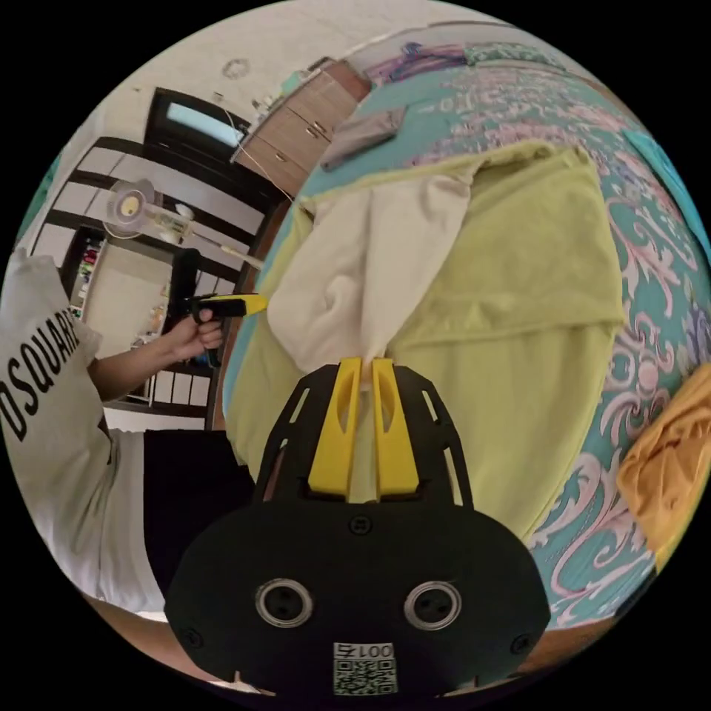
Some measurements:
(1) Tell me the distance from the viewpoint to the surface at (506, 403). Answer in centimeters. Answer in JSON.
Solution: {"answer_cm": 13.3}
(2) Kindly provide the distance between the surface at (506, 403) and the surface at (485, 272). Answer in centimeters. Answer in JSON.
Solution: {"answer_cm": 11.6}
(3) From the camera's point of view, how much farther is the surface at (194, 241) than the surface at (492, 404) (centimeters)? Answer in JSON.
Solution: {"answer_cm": 145.6}
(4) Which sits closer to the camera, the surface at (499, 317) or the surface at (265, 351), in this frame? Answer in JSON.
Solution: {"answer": "surface at (499, 317)"}
